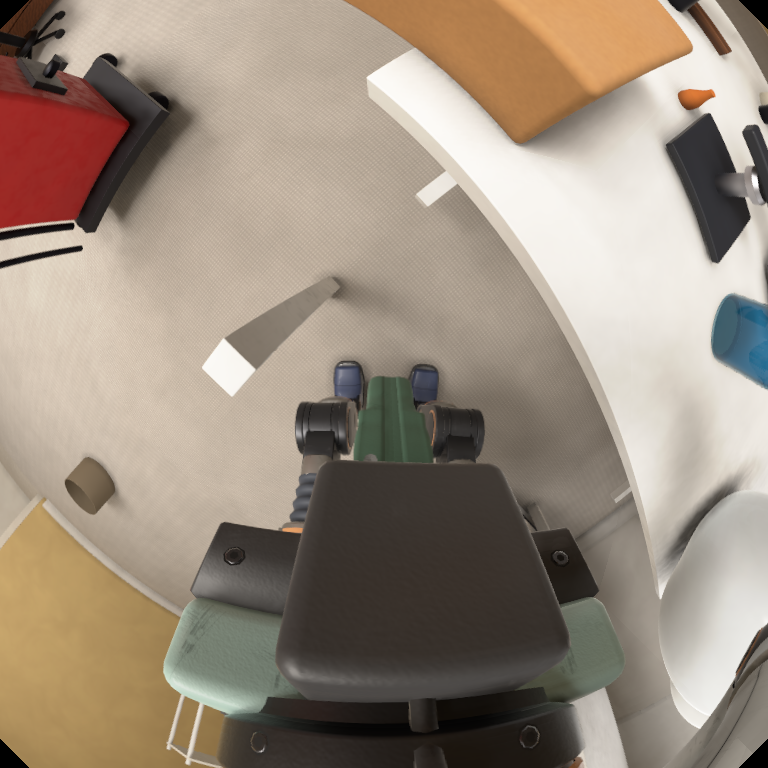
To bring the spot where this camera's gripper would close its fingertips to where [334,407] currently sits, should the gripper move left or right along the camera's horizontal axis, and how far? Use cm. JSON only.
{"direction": "left", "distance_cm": 10.1}

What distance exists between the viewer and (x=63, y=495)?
4.922ft

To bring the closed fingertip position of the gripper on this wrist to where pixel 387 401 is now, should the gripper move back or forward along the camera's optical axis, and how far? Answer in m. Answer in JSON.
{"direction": "back", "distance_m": 0.030}

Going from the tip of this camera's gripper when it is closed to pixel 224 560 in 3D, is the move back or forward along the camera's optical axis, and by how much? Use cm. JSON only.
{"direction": "back", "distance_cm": 11.9}

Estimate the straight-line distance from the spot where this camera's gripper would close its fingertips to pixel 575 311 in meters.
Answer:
0.20

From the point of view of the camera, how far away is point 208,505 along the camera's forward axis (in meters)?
1.37

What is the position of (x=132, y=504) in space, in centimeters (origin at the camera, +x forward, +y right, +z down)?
(142.9, -157.7, 75.5)

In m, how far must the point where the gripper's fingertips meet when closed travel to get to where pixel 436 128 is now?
0.21

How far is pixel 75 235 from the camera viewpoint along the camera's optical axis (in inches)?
31.08

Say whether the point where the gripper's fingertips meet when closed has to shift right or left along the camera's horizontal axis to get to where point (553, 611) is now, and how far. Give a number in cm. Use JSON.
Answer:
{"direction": "right", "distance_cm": 1.6}

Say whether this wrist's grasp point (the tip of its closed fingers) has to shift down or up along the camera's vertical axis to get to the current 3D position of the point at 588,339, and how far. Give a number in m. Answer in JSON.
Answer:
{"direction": "up", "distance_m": 0.046}

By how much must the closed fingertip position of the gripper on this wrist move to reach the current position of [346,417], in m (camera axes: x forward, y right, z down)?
(0.433, -0.075, 0.061)

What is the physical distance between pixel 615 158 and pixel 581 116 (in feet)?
0.17

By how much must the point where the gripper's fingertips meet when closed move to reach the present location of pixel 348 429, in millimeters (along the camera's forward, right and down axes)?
(439, -72, 85)

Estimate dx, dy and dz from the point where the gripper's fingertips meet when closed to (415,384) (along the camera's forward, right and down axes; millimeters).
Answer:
(860, 100, -2)

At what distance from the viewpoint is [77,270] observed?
85.7 centimetres

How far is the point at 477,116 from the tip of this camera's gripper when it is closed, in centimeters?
22.9

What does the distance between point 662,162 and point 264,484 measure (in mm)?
1546

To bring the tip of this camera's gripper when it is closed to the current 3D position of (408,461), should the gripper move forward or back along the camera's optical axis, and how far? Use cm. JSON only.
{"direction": "back", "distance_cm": 6.9}

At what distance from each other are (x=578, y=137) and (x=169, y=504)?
204.3 centimetres
